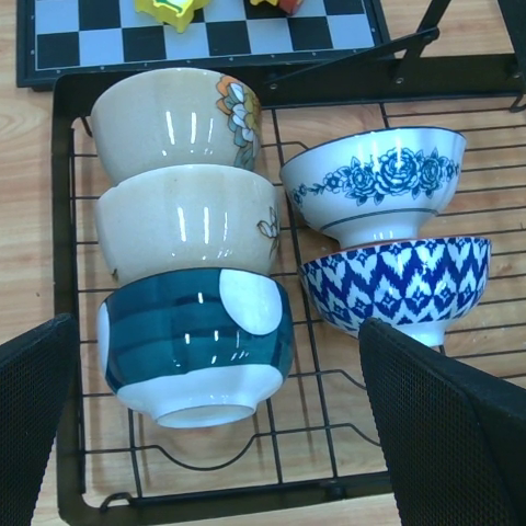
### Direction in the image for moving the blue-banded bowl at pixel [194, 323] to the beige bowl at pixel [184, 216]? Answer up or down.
up

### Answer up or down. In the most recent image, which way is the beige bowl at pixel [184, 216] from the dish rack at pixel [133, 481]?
up

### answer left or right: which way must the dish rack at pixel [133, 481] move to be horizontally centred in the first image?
right

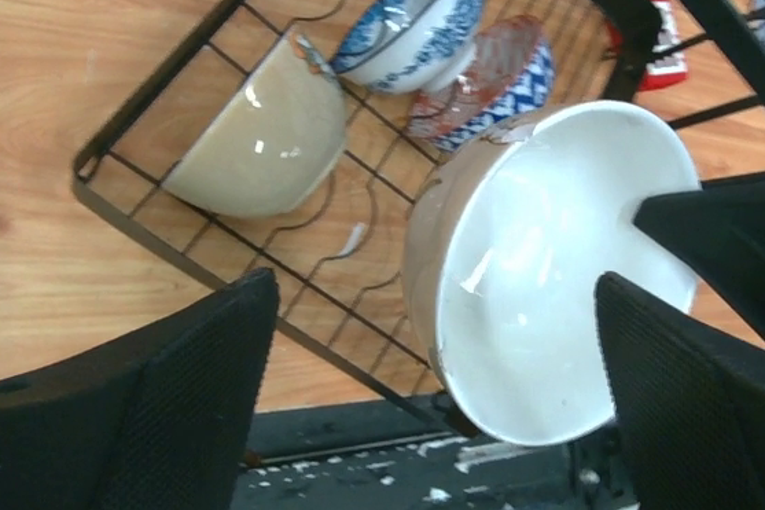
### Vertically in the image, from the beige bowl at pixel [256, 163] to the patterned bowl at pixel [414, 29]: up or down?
up

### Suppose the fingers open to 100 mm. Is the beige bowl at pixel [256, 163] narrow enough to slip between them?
yes

